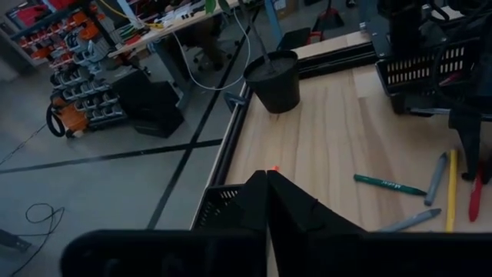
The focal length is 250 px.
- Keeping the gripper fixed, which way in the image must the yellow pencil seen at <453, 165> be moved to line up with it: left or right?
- Left
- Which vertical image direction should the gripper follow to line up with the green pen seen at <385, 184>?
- Down
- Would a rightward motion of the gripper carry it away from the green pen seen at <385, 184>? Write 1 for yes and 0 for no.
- 0
